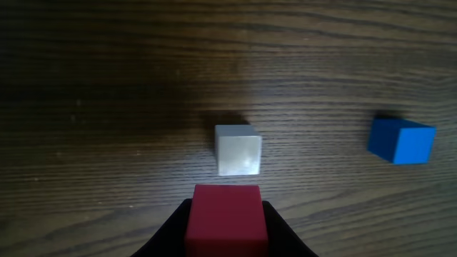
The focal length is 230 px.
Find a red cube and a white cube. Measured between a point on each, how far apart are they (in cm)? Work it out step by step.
Red cube: at (225, 213), depth ≈ 8.0 cm
White cube: at (237, 150), depth ≈ 14.1 cm
Gap in the image plane ≈ 1.8 cm
Depth gap = 14.1 - 8.0 = 6.1 cm
Distance = √(gap in the image plane² + depth gap²) = √(1.8² + 6.1²) = 6.4 cm
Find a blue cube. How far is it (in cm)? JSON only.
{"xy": [400, 140], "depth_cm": 15.2}
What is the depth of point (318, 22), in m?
0.151
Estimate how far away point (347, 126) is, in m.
0.173
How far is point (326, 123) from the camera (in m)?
0.171
